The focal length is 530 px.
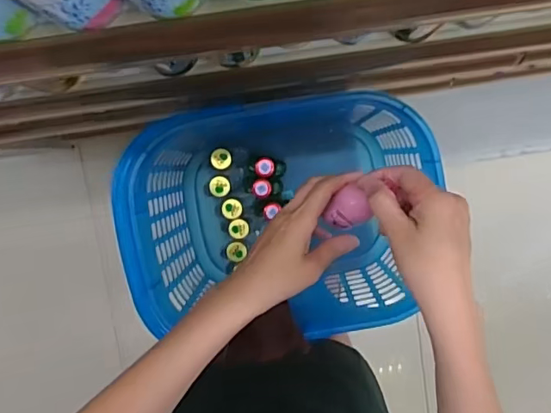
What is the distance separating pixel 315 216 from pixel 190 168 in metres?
0.441

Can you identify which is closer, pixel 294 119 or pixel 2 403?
pixel 294 119

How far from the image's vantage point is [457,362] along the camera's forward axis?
401 mm

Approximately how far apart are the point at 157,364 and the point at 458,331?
235mm

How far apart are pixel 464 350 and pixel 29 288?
1.829m

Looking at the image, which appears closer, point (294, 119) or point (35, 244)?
point (294, 119)

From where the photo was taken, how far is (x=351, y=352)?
0.867m

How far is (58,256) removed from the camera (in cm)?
194.8

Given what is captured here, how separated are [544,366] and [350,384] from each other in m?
1.484

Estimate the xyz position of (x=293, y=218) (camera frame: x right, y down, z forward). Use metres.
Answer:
(0.016, 0.010, 0.478)

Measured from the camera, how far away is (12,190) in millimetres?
1761

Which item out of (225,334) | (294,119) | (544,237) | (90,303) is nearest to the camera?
(225,334)

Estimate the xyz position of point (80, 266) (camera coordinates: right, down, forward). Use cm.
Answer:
(-73.6, 22.7, 203.5)

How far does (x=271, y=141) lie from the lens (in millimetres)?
848

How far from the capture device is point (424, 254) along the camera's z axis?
0.403m

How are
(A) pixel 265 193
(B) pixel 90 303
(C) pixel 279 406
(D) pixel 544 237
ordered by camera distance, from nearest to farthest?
(C) pixel 279 406 < (A) pixel 265 193 < (D) pixel 544 237 < (B) pixel 90 303

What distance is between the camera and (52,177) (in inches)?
73.64

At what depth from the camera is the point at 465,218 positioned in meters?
0.412

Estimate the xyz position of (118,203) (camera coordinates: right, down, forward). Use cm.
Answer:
(-18.8, -0.4, 64.7)

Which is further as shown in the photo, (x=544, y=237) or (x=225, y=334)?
(x=544, y=237)

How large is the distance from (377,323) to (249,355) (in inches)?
6.65

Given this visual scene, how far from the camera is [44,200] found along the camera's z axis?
6.090 ft

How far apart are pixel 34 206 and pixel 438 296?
1706 mm
